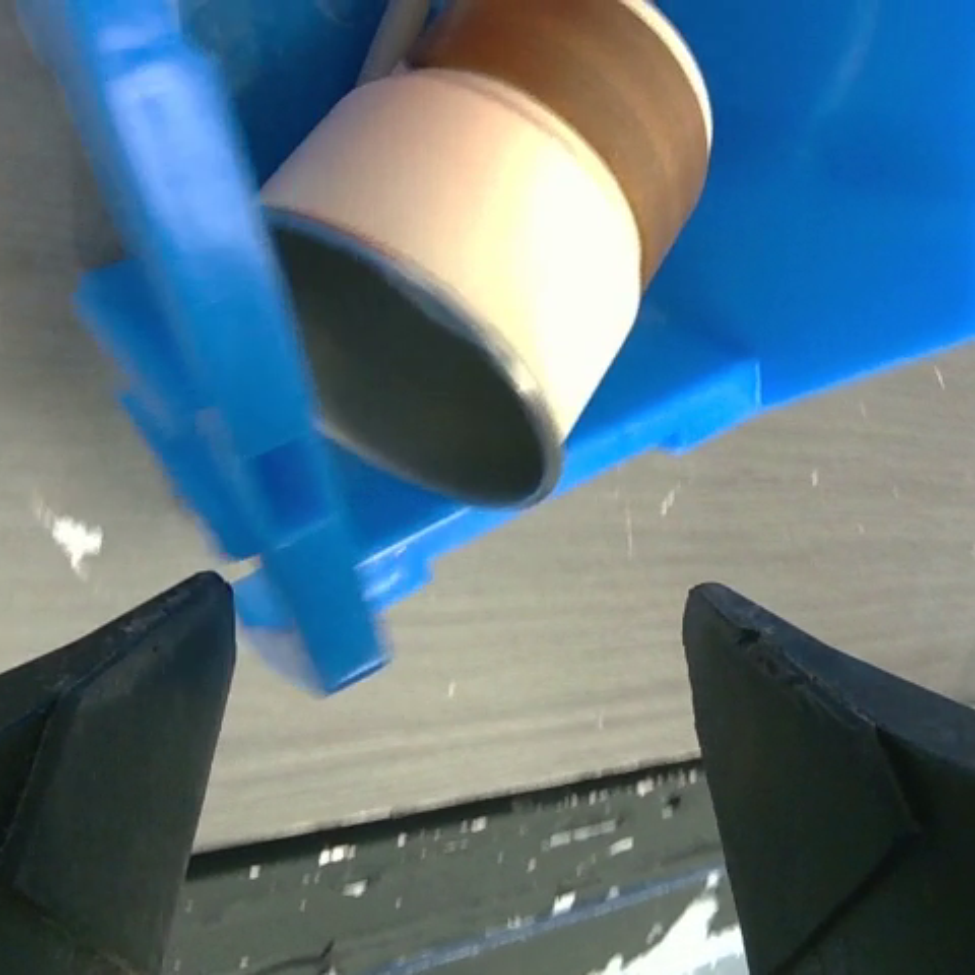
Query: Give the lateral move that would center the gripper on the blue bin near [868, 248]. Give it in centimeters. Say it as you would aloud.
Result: Eight centimetres to the right
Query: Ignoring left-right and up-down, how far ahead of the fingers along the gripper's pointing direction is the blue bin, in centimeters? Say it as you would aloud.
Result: Seven centimetres
